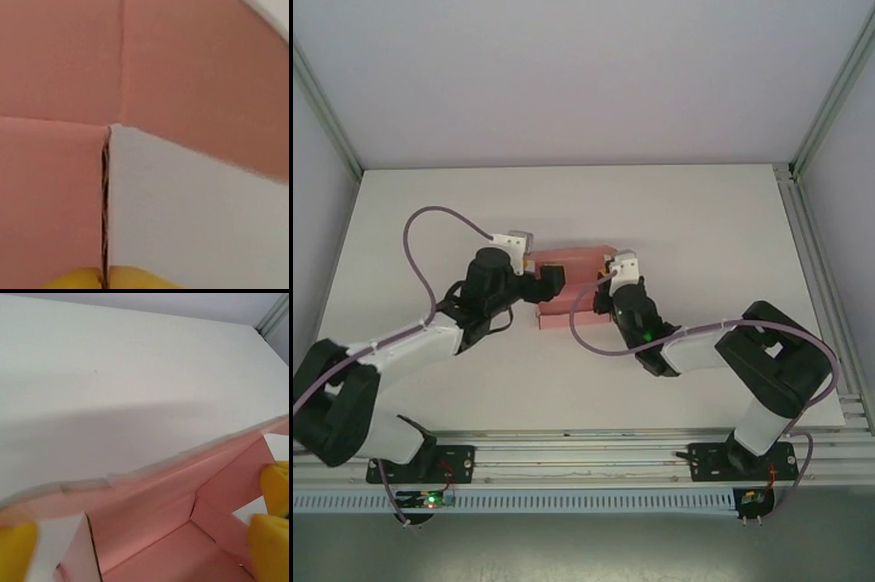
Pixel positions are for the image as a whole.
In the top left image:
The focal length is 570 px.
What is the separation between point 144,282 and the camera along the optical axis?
8.9cm

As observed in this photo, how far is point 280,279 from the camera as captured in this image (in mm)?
219

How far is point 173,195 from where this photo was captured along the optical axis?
0.246 m

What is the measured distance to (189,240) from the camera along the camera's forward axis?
23.1 centimetres

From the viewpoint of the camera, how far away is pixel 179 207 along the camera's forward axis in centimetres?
24.2

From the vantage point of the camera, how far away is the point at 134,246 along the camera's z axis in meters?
0.230

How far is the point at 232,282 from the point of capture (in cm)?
21.8

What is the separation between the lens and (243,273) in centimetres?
22.1
